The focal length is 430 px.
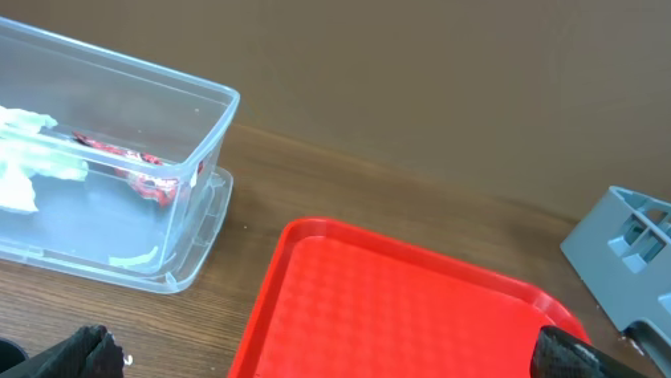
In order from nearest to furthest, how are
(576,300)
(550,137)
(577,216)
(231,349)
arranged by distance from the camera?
(231,349) < (576,300) < (550,137) < (577,216)

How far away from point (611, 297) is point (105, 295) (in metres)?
0.504

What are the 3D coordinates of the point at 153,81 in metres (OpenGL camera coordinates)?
(-0.171, 0.100, -0.400)

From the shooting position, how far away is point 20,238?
0.974 ft

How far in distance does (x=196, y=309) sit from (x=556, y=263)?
17.34 inches

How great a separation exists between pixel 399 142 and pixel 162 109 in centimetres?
33.2

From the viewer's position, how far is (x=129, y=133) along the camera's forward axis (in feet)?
1.439

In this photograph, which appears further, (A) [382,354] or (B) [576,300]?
(B) [576,300]

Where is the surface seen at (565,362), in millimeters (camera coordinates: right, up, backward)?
(44, -33, -82)

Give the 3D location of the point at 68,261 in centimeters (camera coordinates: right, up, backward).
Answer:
(-18.9, -5.2, -29.8)

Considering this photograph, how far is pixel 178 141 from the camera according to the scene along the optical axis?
1.436 ft

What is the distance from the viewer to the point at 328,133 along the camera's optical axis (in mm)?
616

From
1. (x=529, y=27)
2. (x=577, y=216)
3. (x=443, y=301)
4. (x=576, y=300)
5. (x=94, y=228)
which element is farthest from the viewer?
(x=577, y=216)

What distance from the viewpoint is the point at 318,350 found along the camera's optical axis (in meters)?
0.308

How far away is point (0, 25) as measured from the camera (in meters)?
0.378

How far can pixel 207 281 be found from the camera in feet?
1.094

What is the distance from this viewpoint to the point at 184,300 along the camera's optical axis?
12.19 inches

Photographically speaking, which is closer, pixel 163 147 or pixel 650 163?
pixel 163 147

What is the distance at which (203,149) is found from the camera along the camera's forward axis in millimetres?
289

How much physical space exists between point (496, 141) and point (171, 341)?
1.672 feet

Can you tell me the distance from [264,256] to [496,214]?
37.1cm

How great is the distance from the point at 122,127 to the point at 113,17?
199mm
